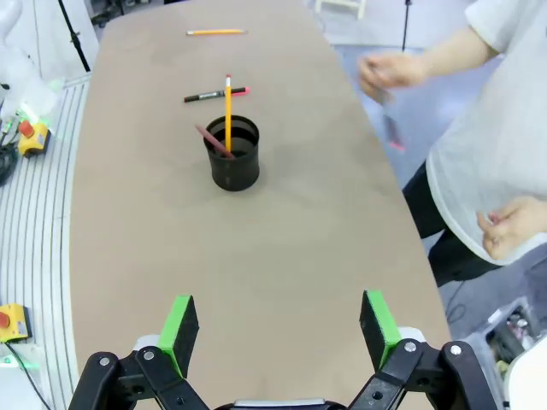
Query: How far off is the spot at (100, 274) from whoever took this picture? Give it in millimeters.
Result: 445 mm
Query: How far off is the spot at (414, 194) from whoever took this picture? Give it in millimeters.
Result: 779 mm
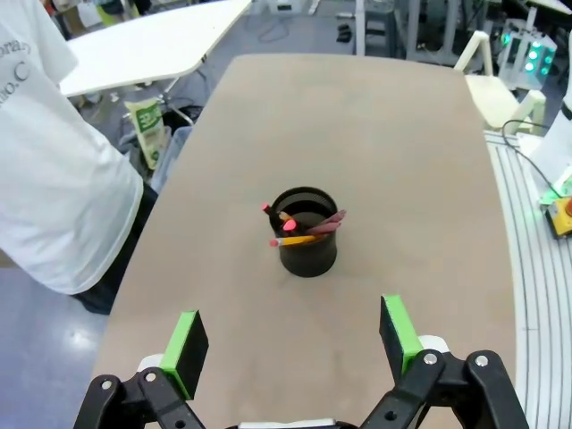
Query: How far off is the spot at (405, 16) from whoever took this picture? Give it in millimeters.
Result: 2112 mm
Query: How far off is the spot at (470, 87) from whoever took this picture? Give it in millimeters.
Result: 968 mm
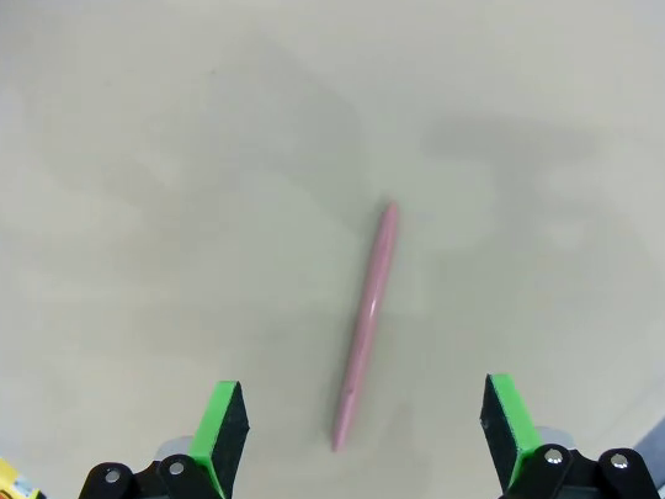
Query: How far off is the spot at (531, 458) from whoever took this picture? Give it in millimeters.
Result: 92 mm
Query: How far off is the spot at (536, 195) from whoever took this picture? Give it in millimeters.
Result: 194 mm
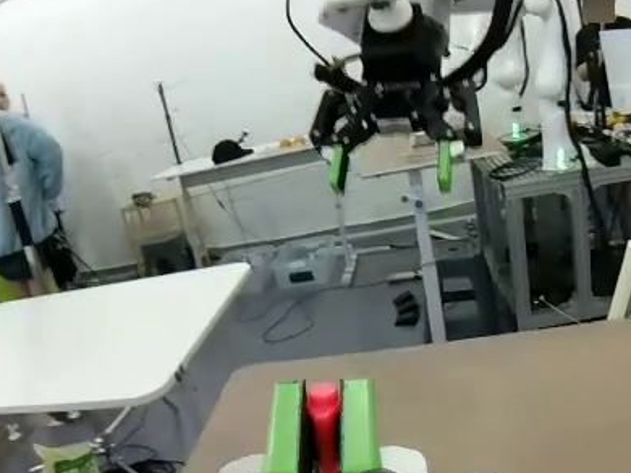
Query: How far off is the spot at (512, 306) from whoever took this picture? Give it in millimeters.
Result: 2587 mm
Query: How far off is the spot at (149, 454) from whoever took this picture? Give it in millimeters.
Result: 2262 mm
